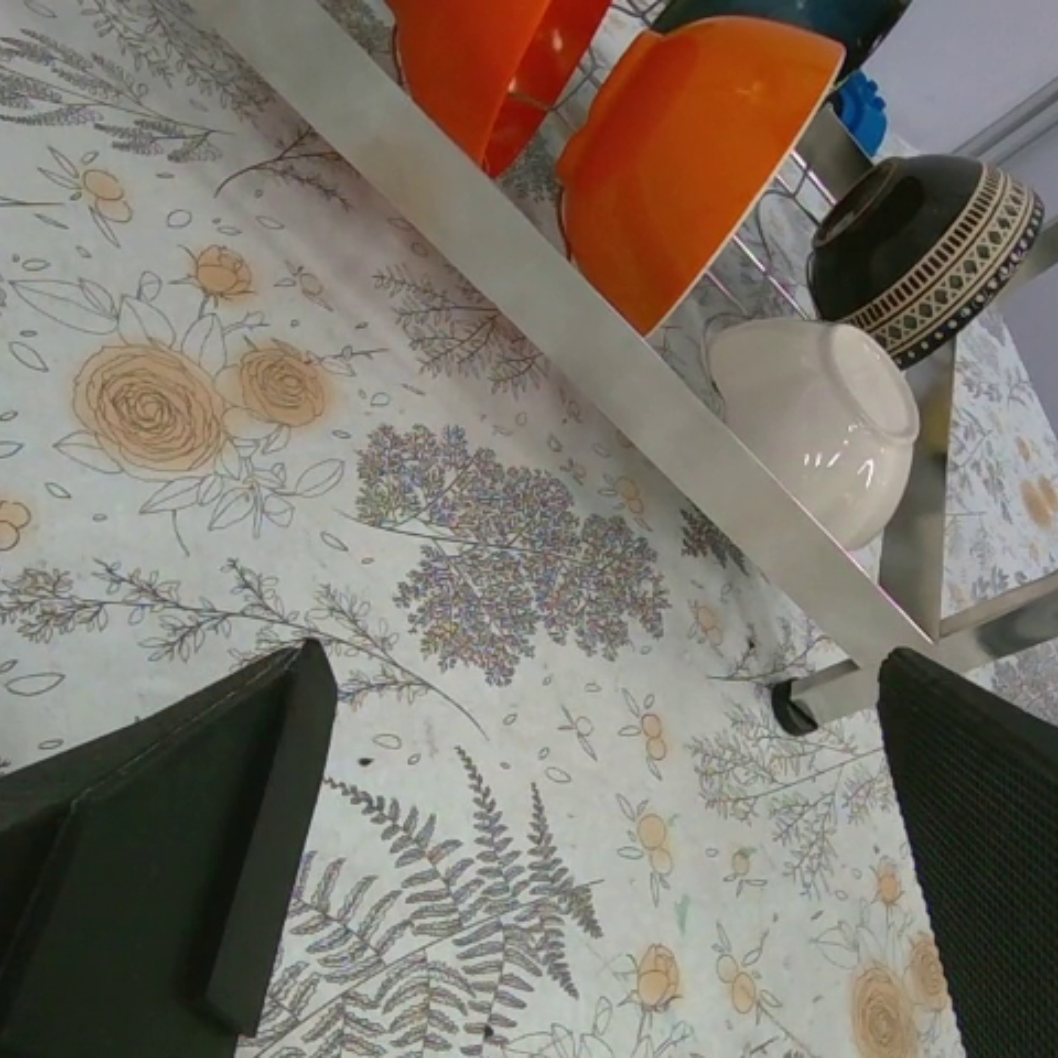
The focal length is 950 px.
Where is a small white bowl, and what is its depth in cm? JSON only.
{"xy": [810, 384], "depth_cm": 33.6}
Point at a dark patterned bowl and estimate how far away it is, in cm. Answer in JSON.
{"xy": [926, 232], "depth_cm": 39.9}
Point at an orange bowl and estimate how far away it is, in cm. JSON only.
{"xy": [713, 89], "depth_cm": 27.9}
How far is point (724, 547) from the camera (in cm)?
40.4
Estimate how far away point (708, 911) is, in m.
0.314
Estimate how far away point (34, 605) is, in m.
0.213
